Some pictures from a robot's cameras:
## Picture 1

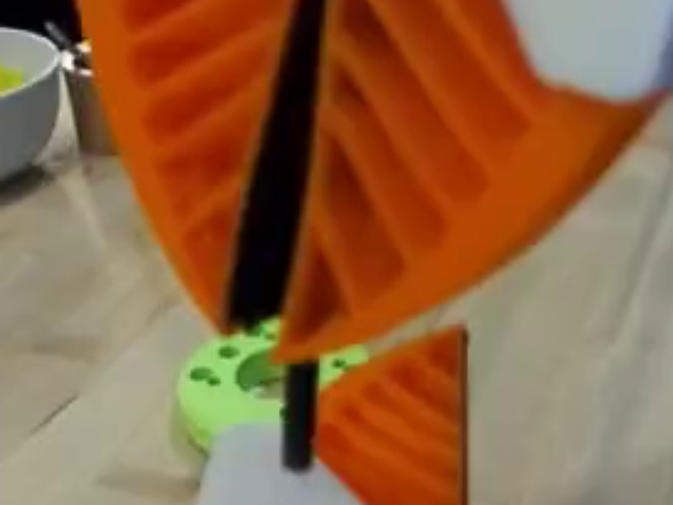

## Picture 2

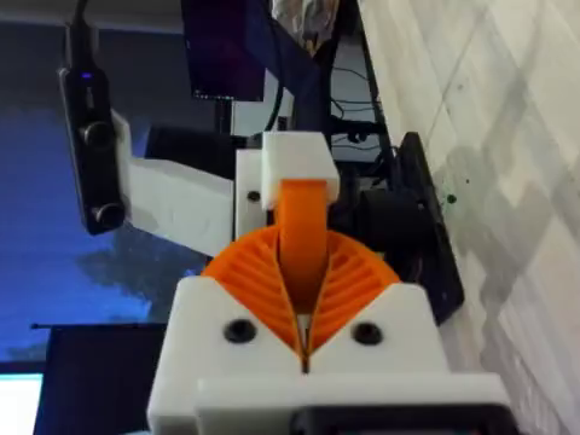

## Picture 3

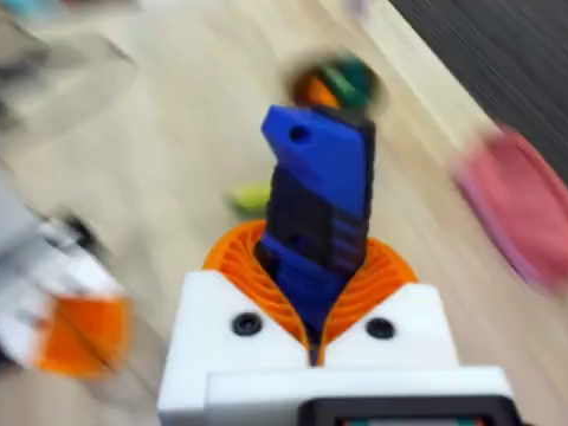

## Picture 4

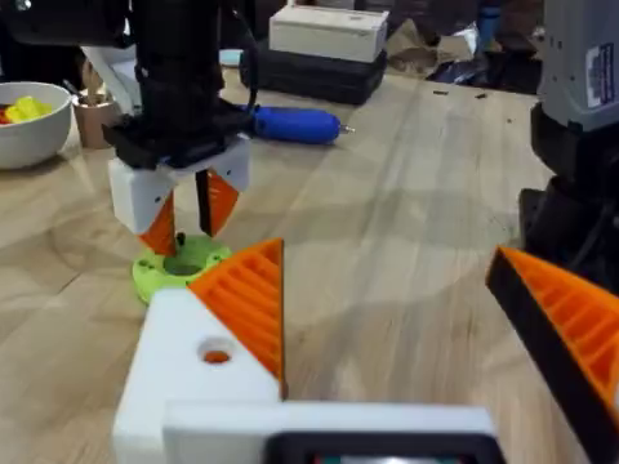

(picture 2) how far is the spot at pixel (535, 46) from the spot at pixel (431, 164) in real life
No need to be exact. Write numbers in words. Sixteen centimetres
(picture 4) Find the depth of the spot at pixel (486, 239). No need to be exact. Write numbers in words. Fifty centimetres
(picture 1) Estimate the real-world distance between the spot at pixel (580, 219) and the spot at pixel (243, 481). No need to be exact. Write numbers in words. Forty-eight centimetres
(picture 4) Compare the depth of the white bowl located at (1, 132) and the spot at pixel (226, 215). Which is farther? The white bowl located at (1, 132)
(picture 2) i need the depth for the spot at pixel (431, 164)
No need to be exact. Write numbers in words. Forty-four centimetres
